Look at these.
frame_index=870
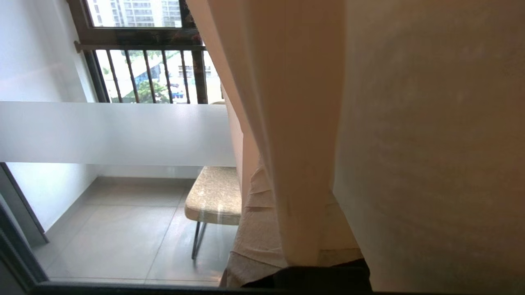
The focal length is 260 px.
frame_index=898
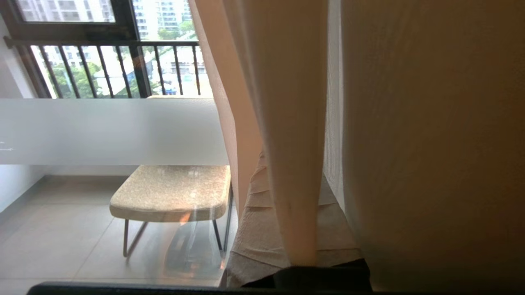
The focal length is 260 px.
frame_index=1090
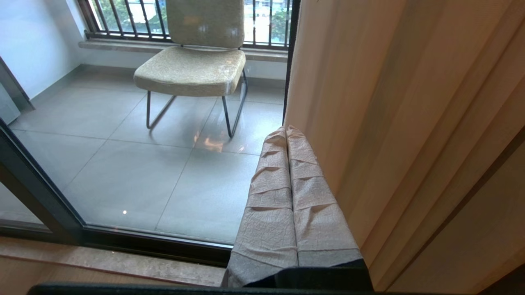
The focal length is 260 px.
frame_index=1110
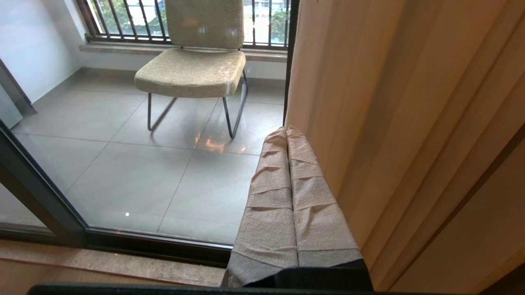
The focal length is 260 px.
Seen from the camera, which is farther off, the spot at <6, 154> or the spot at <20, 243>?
The spot at <20, 243>.
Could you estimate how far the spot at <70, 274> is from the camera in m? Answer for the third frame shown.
~1.12 m.
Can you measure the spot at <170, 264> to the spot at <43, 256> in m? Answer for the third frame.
~0.58 m.
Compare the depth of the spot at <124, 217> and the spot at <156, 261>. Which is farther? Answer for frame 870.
The spot at <124, 217>.
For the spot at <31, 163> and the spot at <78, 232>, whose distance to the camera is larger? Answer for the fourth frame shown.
The spot at <78, 232>.
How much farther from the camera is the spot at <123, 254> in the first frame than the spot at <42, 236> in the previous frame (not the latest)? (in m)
0.37 m.
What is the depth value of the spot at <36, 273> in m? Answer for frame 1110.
~1.13 m.
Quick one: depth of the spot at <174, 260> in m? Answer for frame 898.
~1.50 m.
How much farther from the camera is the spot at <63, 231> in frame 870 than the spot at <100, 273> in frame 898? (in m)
0.25 m.
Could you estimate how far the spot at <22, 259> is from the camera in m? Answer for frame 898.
~1.51 m.
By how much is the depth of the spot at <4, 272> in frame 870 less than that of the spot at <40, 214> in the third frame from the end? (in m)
1.41 m.
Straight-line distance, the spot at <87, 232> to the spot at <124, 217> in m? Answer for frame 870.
~0.23 m.
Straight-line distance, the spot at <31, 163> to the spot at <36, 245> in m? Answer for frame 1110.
~0.57 m.
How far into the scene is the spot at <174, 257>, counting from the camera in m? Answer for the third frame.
~1.20 m.
